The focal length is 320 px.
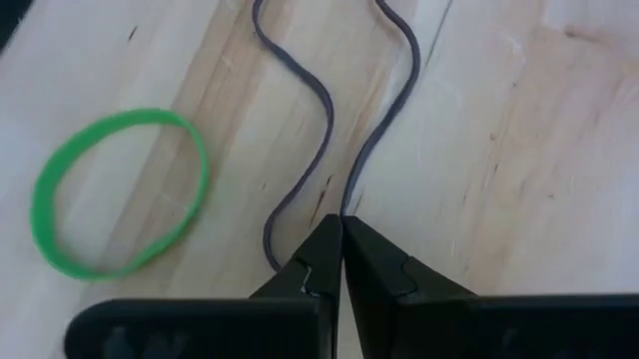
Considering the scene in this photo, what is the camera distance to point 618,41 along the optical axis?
0.385 feet

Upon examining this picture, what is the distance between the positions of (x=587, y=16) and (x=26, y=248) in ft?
0.695

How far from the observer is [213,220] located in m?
0.106

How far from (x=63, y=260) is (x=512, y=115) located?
6.18 inches

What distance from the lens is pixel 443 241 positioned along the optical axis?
0.106 meters

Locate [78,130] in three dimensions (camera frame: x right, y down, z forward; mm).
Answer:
(-83, -16, 111)

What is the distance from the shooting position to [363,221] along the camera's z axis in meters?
0.107

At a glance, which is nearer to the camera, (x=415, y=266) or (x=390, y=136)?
(x=415, y=266)

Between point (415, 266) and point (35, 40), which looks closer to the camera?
point (415, 266)

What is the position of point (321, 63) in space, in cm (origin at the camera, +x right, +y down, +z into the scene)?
(0.2, -4.1, 11.6)

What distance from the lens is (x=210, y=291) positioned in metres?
0.102

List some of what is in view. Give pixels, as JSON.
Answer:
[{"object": "dark band", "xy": [329, 110]}, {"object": "green band", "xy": [121, 189]}]

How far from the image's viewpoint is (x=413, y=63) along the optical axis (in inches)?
4.52

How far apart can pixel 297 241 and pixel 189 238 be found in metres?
0.035

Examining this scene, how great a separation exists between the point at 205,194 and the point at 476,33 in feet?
0.368

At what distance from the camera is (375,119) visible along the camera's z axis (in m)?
0.112

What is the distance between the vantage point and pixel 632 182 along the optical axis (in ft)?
0.357
